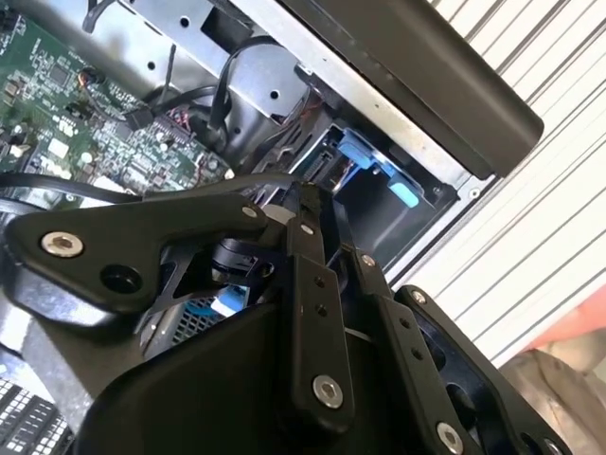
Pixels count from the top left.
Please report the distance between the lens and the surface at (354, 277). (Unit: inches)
4.6
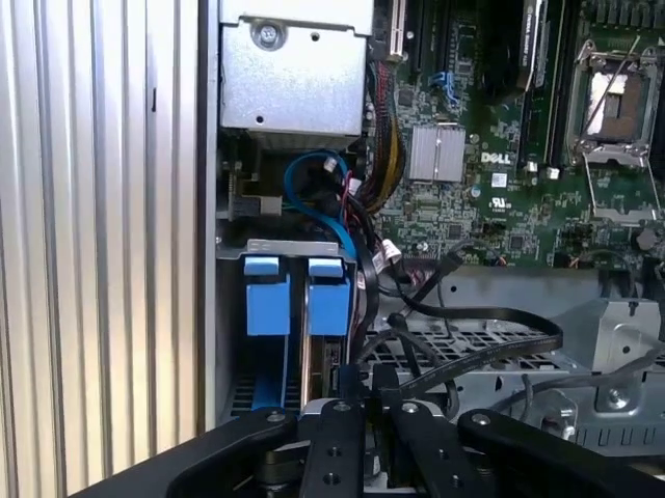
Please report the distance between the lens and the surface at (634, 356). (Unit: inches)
11.6
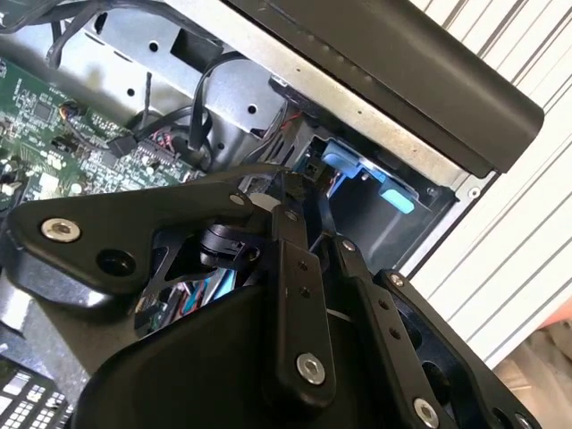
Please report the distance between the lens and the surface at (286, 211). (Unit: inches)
4.8
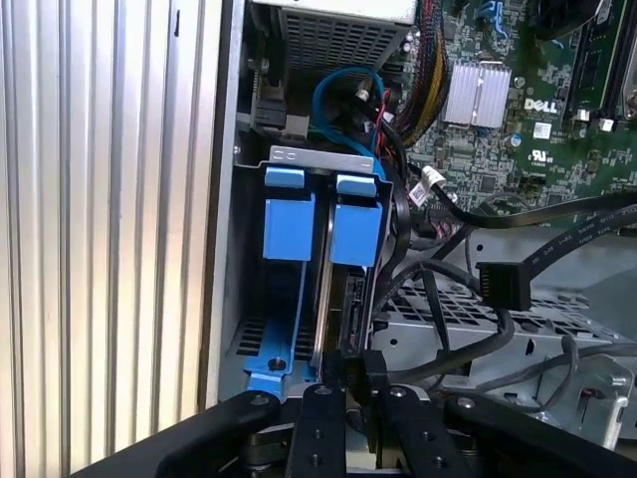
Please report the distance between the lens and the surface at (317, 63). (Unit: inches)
8.3
